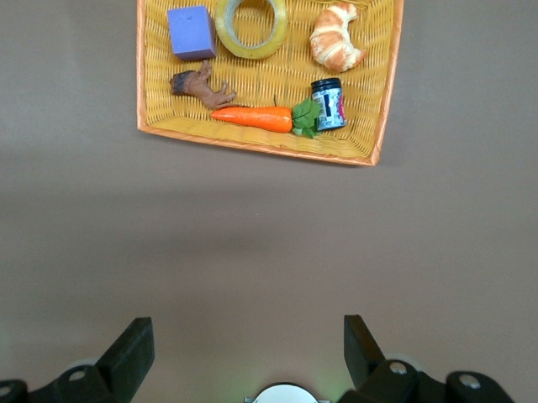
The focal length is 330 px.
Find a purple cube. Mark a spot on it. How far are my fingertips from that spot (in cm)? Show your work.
Where the fingertips would meet: at (249, 321), depth ≈ 16.4 cm
Purple cube: at (191, 25), depth ≈ 49.0 cm
Ahead = object depth − fingertip depth = 49.0 − 16.4 = 32.6 cm
Right of the fingertips ≈ -11.0 cm
Down from the fingertips ≈ -32.9 cm
Straight-line distance = √(ahead² + right² + down²) = √(32.6² + (-11.0)² + (-32.9)²) = 47.6 cm
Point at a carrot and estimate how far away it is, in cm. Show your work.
Pixel: (270, 117)
Opposite edges: (218, 119), (292, 119)
Apparent span = 292 − 218 = 74 px
True span ≈ 12.2 cm
Distance = focal length × true span / apparent span = 330 × 12.2 / 74 = 54.4 cm
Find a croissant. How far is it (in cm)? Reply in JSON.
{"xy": [333, 50], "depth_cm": 49.9}
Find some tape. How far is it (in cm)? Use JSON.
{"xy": [227, 23], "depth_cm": 50.1}
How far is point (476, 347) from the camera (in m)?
0.616
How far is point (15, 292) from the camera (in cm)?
64.5
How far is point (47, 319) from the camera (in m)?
0.651
